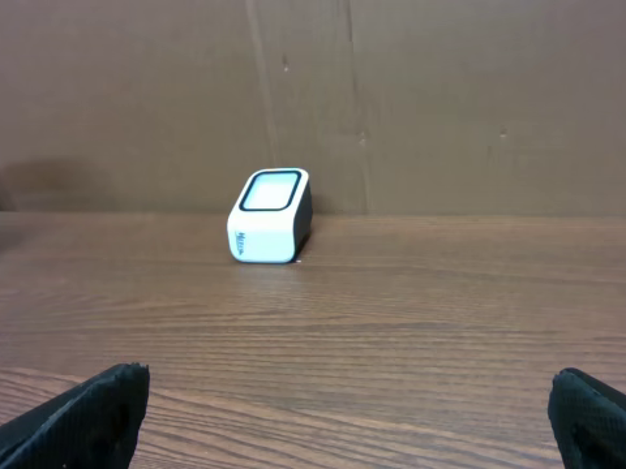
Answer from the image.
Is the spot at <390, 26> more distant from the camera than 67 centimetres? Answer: No.
